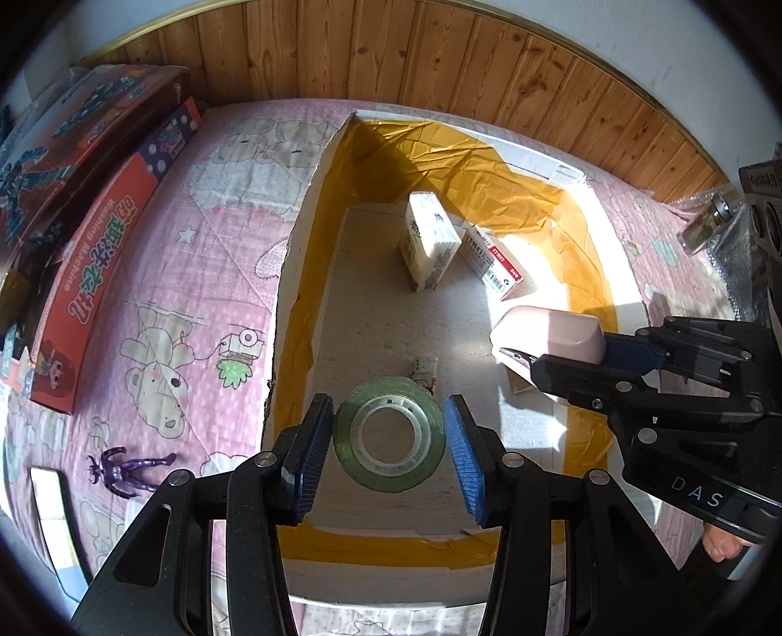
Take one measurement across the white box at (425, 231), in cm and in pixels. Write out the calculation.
Physical size ~ 7.3 cm
Opposite edges: (412, 192), (441, 277)
Apparent size = sqrt((441 - 412)**2 + (277 - 192)**2) = 90 px
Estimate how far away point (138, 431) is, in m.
0.183
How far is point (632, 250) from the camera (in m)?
0.368
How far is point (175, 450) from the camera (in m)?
0.186
